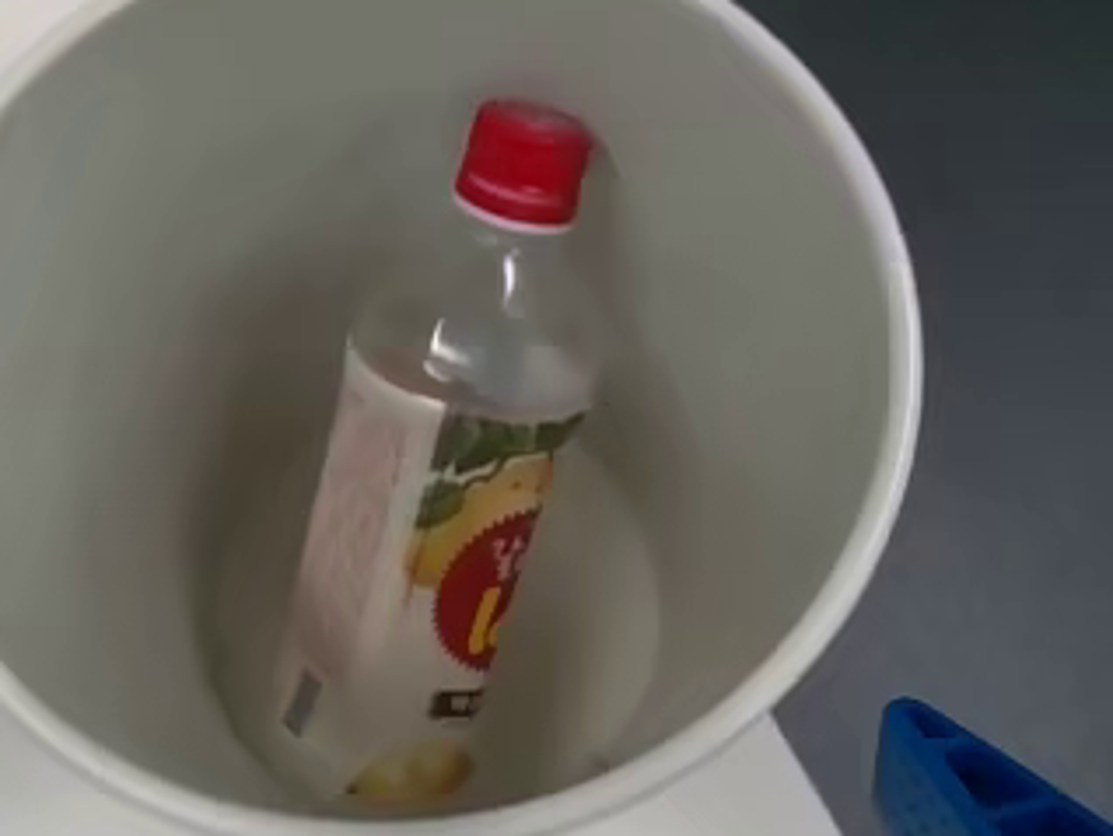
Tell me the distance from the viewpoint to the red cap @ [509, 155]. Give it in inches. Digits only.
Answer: 13.5
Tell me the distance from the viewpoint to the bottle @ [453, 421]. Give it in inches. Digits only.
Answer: 13.7
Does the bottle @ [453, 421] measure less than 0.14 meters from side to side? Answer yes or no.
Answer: yes
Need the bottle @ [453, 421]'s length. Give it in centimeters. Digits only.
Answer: 20.7
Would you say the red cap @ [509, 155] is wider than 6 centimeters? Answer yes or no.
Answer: no
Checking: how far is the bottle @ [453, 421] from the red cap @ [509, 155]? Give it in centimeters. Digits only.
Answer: 6.8
